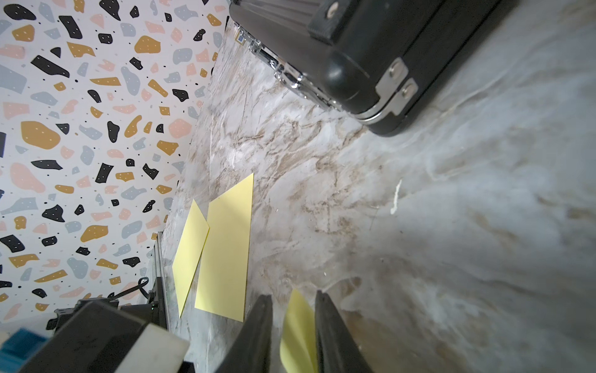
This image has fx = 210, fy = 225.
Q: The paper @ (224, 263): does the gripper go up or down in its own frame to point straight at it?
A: You'd move down.
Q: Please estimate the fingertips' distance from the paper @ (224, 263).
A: The gap is 7.4 inches.
